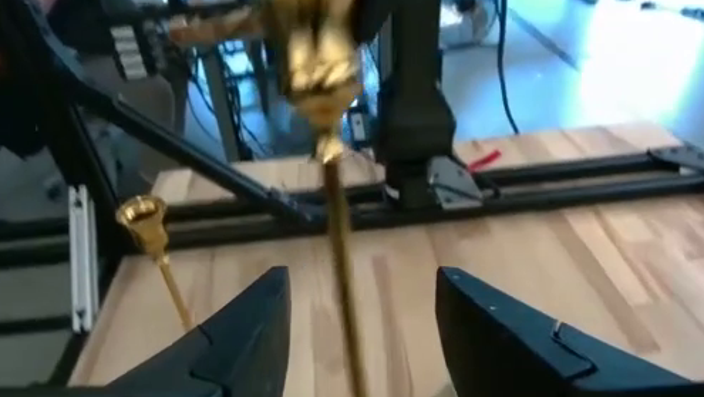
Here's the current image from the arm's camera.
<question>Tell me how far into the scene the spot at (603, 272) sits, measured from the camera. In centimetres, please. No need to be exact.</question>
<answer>Roughly 49 centimetres.</answer>
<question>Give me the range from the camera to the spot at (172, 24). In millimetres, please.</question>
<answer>Roughly 1393 millimetres.</answer>
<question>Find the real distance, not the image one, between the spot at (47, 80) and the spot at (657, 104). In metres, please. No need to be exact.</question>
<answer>Roughly 2.81 metres.</answer>
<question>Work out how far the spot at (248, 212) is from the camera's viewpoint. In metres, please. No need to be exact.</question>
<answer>Roughly 0.59 metres.</answer>
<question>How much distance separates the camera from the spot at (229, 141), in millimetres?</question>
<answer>Roughly 1625 millimetres.</answer>
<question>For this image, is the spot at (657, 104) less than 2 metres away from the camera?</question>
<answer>No.</answer>
